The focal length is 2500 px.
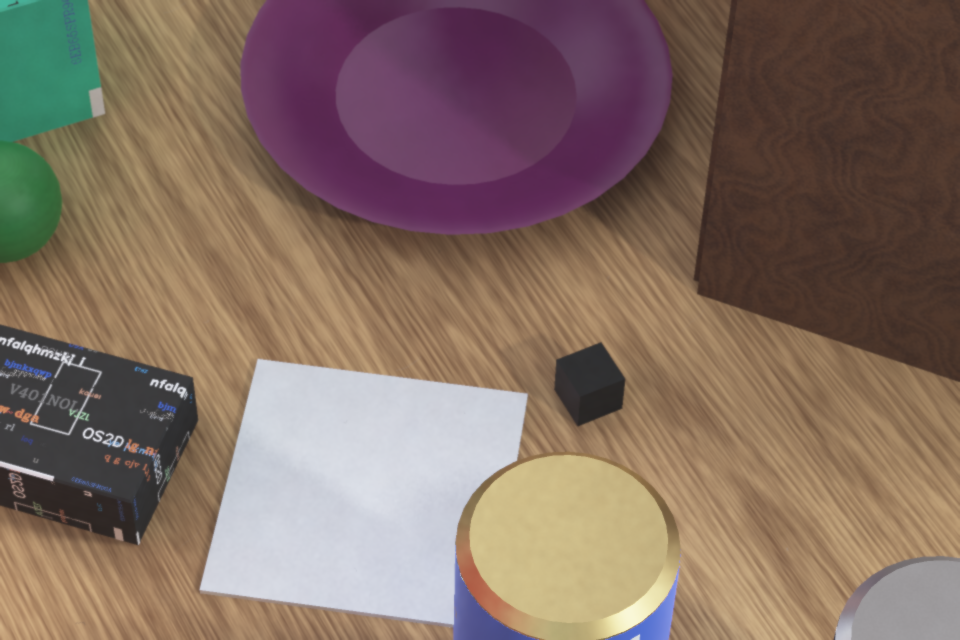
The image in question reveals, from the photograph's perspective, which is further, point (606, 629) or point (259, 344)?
point (259, 344)

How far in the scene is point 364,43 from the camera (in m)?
1.012

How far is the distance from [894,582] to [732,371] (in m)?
0.207

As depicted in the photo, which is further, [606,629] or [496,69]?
[496,69]

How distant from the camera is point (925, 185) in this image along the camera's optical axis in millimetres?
847

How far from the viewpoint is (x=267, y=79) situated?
3.224 ft

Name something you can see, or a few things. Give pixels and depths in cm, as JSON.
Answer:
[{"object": "block", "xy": [589, 384], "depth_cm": 89.1}]

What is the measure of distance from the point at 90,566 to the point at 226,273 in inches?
5.35

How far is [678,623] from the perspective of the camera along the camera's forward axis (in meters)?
0.853

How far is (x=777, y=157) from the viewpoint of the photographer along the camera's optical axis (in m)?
0.866

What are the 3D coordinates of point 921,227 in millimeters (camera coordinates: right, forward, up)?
(153, 863, 32)

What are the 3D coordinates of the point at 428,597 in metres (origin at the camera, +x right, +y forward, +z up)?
(-0.018, 0.855, -0.095)

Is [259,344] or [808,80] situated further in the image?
[259,344]

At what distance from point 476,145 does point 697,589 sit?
0.701 feet

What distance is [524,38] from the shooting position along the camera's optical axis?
1.015m

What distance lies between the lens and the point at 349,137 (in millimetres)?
980

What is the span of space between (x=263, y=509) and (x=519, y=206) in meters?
0.159

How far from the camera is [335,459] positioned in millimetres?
889
